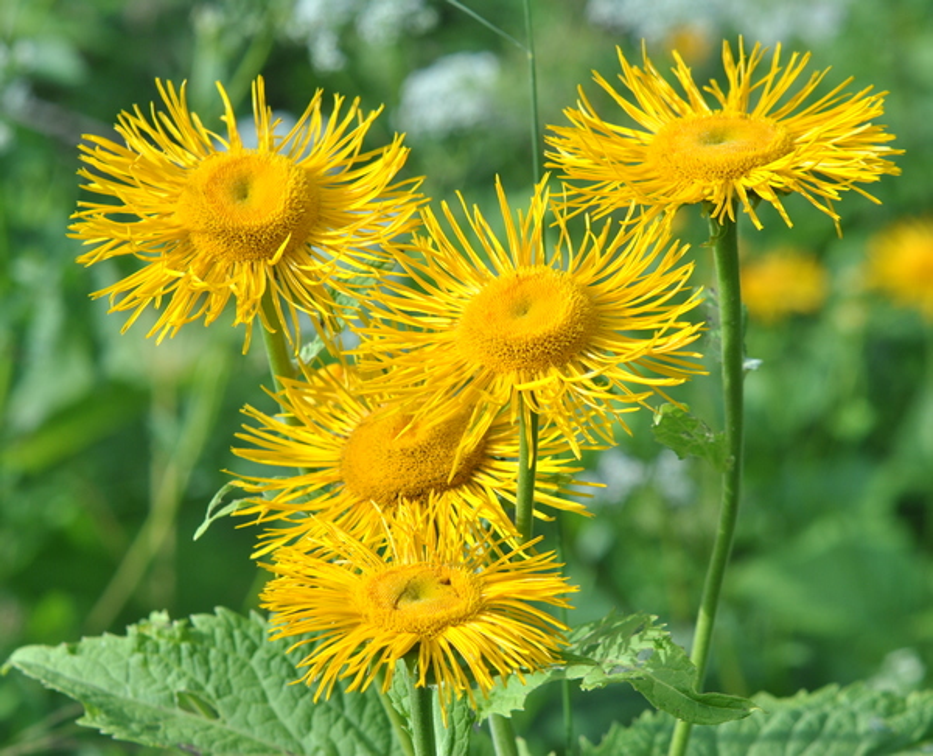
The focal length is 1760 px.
Measured along its longest side, the flower center disc located at column 406, row 456 is about 0.031 m.
The orange-yellow flower center located at column 248, row 206 is approximately 0.032 m in width.
The longest visible dimension of the yellow daisy-like flower located at column 381, row 462 is 0.076 m.
